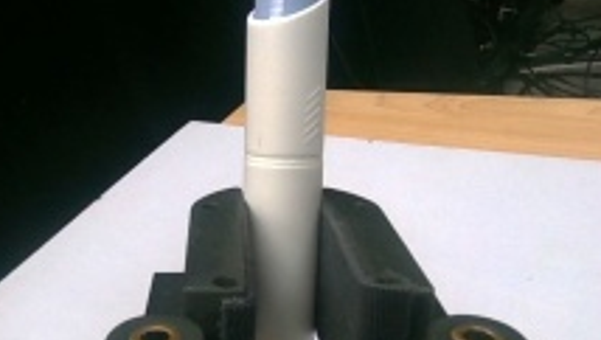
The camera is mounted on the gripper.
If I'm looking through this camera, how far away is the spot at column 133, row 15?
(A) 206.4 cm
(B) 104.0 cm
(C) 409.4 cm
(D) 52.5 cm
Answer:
(B)
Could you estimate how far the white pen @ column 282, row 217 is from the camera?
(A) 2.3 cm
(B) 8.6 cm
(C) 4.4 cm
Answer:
(B)
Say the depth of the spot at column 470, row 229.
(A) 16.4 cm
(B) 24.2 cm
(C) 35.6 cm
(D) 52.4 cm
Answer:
(C)
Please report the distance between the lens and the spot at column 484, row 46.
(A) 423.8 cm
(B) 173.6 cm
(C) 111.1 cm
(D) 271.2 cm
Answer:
(B)
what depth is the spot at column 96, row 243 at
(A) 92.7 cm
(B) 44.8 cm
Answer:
(B)
